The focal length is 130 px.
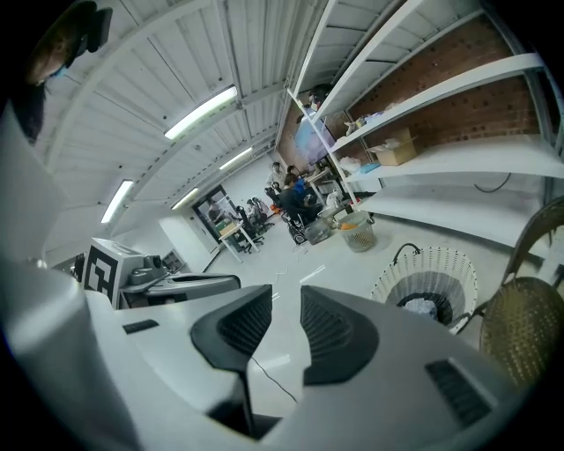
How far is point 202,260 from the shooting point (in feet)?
14.488

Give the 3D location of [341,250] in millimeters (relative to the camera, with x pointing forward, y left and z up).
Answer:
(1434, -618, -320)

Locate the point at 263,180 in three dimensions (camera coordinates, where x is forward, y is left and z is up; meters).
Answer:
(5.473, 0.977, 1.801)

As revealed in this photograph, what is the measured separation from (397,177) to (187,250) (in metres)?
5.820

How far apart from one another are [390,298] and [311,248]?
1365mm

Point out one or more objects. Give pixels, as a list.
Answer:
- basket (426, 264)
- garment (421, 307)

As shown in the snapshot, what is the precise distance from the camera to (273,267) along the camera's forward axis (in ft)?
6.561

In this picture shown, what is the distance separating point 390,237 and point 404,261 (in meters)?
0.801

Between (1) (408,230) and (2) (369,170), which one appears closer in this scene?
(1) (408,230)

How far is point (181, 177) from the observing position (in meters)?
3.309

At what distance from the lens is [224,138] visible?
3.048m

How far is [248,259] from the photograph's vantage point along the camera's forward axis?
9.620 ft

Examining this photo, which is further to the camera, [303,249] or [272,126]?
[272,126]

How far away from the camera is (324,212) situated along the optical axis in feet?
7.092

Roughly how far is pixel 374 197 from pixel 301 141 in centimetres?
169.4

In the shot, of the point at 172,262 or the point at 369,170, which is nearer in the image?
the point at 369,170

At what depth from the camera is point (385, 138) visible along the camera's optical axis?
4.137ft

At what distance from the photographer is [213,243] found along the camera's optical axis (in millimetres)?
5485
